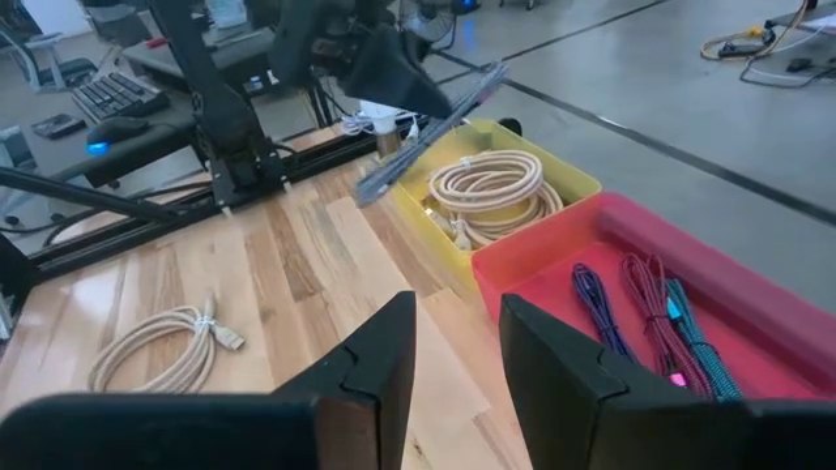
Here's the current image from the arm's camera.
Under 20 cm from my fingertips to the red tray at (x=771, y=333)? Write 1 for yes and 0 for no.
0
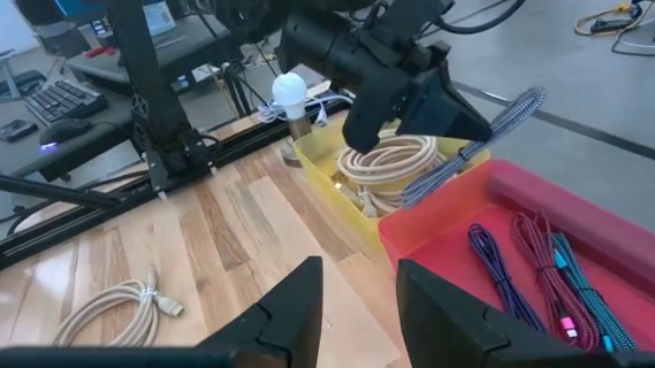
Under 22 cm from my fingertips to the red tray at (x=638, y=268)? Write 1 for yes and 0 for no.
0
